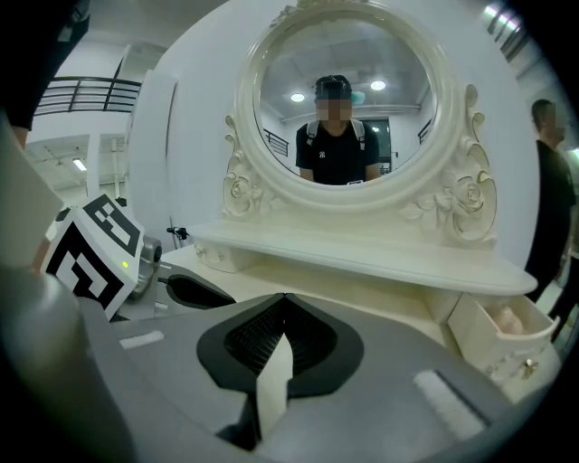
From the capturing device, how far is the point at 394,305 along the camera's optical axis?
17.5cm

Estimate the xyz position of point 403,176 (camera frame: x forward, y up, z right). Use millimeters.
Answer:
(178, 85, 189)

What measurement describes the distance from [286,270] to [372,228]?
0.647ft

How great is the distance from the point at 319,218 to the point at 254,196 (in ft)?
0.578

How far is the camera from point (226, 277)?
0.274 meters

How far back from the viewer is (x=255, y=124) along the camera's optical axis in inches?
12.38

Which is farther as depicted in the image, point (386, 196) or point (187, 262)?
point (187, 262)

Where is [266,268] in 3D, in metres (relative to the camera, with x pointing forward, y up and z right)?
(0.310, -0.092, -0.050)

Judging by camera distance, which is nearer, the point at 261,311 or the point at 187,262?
the point at 261,311

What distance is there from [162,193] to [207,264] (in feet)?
2.729

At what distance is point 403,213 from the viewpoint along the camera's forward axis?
0.200m

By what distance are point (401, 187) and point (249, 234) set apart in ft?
0.946

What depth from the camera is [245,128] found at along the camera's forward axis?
307 millimetres

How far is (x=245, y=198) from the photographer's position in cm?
35.5

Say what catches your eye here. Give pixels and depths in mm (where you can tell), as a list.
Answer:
- oval mirror (344,99)
- narrow shelf (362,255): 170 mm
- small drawer (507,331)

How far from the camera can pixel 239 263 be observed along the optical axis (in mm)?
291

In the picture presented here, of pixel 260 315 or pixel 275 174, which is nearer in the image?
pixel 260 315

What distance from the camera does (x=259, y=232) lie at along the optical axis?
28.3 centimetres
